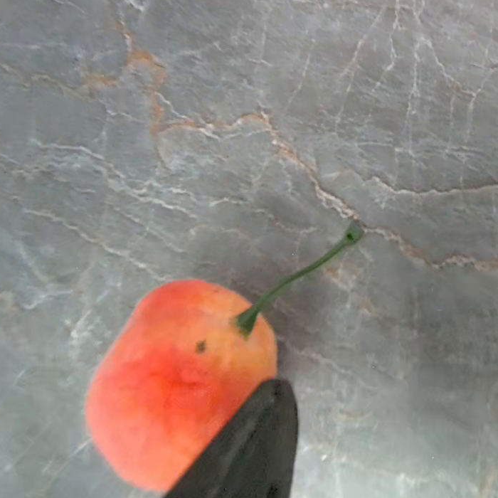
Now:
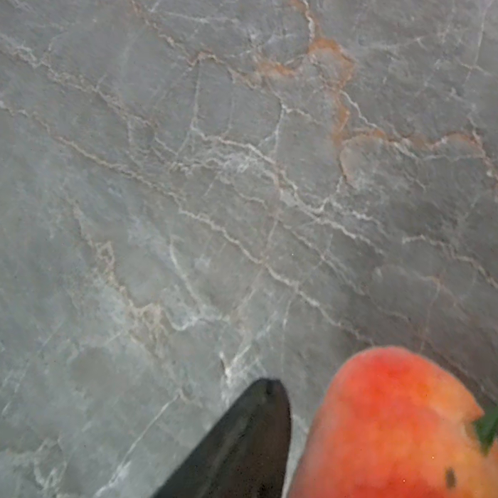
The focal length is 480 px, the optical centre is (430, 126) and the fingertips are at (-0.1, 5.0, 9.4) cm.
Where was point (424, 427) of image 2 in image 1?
[187, 319]
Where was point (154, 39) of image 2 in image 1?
out of view
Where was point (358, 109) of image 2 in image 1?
[170, 106]
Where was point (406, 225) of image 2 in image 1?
[213, 192]
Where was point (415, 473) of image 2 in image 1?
[170, 345]
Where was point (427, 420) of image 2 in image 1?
[192, 315]
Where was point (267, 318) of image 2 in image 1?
[104, 284]
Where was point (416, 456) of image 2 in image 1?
[173, 336]
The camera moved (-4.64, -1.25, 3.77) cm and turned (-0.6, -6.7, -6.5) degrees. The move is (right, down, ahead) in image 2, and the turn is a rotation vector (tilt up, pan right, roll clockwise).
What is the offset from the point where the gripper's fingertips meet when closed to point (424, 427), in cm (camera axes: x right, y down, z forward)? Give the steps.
Same point in image 1: (187, 319)
Lens distortion: small
Corrected for the turn = (187, 319) rotated by (0.6, 6.7, 6.5) degrees = (236, 279)
Parallax in x = 236 - 424 = -188 px
Pixels from centre = 236 - 430 = -194 px
Depth = (focal length * move right - pixels from centre * move ahead) / parallax = (480 * (-4.64) - (-194) * 3.77) / (-188) = (-2227.2 - (-731.38)) / (-188) = -1495.82 / (-188) = 8.0 cm
Right of the camera ~ -0.1 cm
Down from the camera ~ 4.7 cm
From the fingertips = (right, down, depth) - fingertips = (-0.1, 4.7, 8.0) - (-0.1, 5.0, 9.4) = (0.0, -0.3, -1.4) cm
Between the fingers? yes
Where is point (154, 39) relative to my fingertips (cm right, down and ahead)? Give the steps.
Same point in image 1: out of view, so can't triangulate
Depth ~ 15.2 cm
Right of the camera ~ -8.7 cm
Down from the camera ~ -2.6 cm
From the fingertips = (right, down, depth) - fingertips = (-8.7, -2.6, 15.2) - (-0.1, 5.0, 9.4) = (-8.6, -7.6, 5.8) cm
Between the fingers? no
